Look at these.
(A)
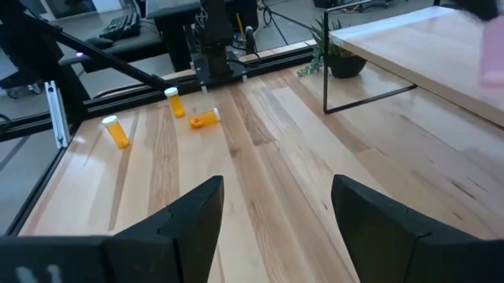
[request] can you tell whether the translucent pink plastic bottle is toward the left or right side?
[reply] Right
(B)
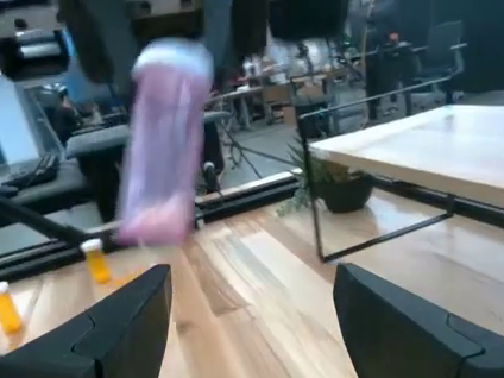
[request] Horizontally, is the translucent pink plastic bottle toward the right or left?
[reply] Left
